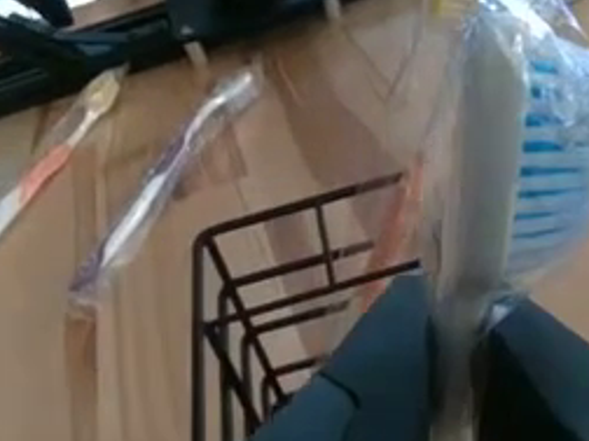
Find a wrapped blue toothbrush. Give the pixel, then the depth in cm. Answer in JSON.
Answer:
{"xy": [520, 197], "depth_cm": 8.1}

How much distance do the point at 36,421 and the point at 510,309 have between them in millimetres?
284

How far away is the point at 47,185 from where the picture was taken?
1.569 ft

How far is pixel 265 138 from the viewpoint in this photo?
0.452m

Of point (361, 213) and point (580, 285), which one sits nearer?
point (580, 285)

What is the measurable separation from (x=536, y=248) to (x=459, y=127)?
18 millimetres

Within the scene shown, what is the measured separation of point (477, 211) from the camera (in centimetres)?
8.1

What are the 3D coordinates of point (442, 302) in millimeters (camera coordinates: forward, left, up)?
(88, -18, -9)

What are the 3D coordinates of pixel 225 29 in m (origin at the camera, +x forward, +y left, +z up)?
(0.550, 0.049, 0.140)

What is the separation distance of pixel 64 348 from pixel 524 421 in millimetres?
317

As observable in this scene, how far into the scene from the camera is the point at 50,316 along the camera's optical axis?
1.253 feet

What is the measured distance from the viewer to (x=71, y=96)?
568 millimetres

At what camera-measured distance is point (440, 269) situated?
8.7 centimetres

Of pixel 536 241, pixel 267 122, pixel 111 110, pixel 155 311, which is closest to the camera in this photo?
pixel 536 241

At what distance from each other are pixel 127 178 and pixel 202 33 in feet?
0.475

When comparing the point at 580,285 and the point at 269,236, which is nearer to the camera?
the point at 580,285

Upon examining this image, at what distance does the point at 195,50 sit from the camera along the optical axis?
550 millimetres

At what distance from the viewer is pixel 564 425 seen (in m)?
0.063
